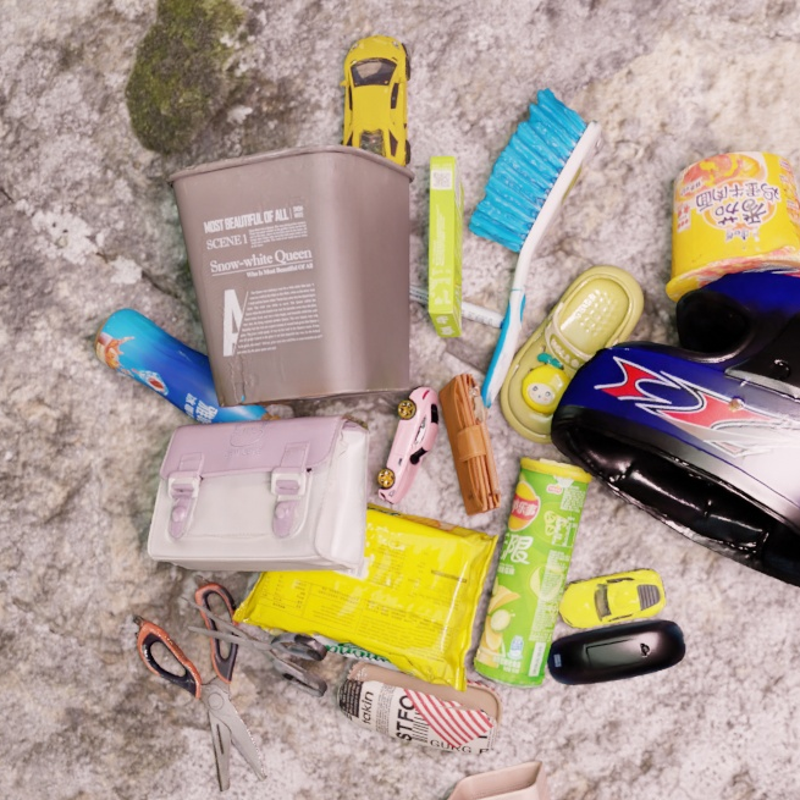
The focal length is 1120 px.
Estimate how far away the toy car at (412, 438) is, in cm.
111.7
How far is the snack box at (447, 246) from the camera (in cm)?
109.0
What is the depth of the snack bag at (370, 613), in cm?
110.1
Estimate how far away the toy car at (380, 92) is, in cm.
114.2
